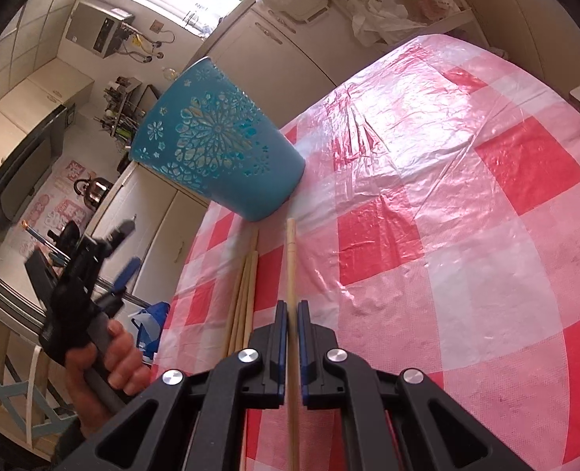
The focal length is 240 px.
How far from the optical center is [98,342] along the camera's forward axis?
164 millimetres

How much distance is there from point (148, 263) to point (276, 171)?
119.8 cm

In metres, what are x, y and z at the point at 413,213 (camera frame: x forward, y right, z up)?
(0.126, 0.071, 0.014)

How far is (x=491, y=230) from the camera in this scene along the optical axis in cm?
8.4

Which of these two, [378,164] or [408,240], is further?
[378,164]

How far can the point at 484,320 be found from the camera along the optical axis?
69mm

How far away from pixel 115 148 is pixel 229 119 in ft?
6.923

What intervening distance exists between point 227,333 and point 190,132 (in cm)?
17.6

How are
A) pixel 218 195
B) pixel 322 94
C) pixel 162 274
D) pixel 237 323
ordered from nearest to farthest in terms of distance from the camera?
pixel 237 323, pixel 218 195, pixel 322 94, pixel 162 274

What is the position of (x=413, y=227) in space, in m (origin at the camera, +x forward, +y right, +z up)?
(0.122, 0.068, 0.005)

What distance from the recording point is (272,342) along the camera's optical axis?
0.089 m

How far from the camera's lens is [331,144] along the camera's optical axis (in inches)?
9.33

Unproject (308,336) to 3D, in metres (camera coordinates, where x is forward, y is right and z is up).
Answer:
(0.091, 0.007, -0.040)

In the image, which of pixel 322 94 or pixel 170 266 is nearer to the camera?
pixel 322 94

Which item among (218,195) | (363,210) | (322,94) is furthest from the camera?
(322,94)

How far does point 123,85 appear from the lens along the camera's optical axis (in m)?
1.200

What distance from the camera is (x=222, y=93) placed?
0.603 ft

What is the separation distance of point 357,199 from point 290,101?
3.170ft

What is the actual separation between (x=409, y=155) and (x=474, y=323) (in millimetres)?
119

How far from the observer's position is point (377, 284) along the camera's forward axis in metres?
0.121

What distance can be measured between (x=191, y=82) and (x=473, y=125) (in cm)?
21.6

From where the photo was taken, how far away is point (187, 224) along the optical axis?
1.415m

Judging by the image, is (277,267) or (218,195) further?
(218,195)
